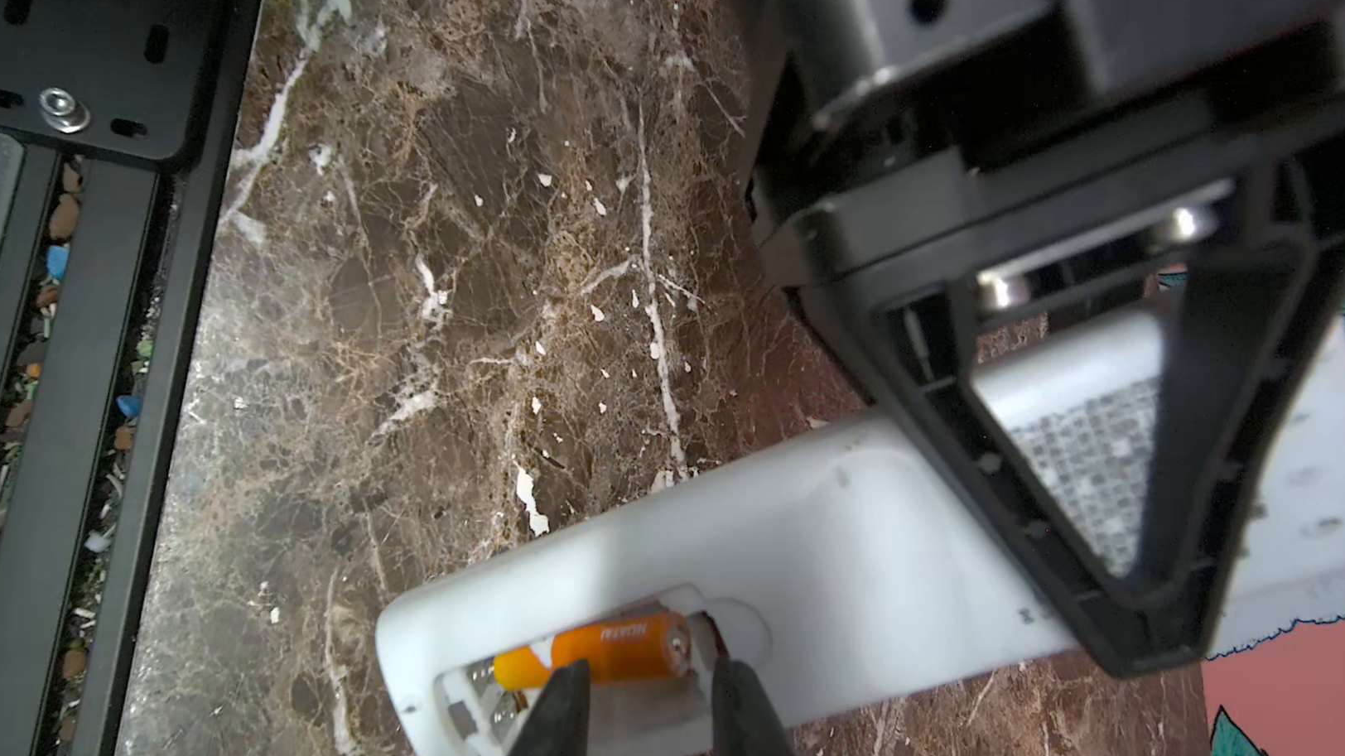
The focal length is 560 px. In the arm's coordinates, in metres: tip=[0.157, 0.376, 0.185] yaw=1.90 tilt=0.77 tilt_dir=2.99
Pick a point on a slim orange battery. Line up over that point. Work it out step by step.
Slim orange battery: at (633, 647)
Where the gripper would land: (615, 676)
Error right in the picture ≈ 0.003 m
Error up in the picture ≈ 0.005 m
Picture right, in the arm's axes = (cos(yaw), sin(yaw)) = (cos(1.90), sin(1.90)) = (-0.323, 0.946)
Picture up, in the arm's axes = (-sin(yaw), cos(yaw)) = (-0.946, -0.323)
Move = error right × picture right + error up × picture up = 0.003 × (-0.323, 0.946) + 0.005 × (-0.946, -0.323) = (-0.006, 0.001) m
Goal = tip + move = (0.157, 0.376) + (-0.006, 0.001) = (0.151, 0.377) m
Length of the move = √((-0.006)² + 0.001²) = 0.006 m
Lined up before the move (within 0.02 m)? 0.006 < 0.02, so yes
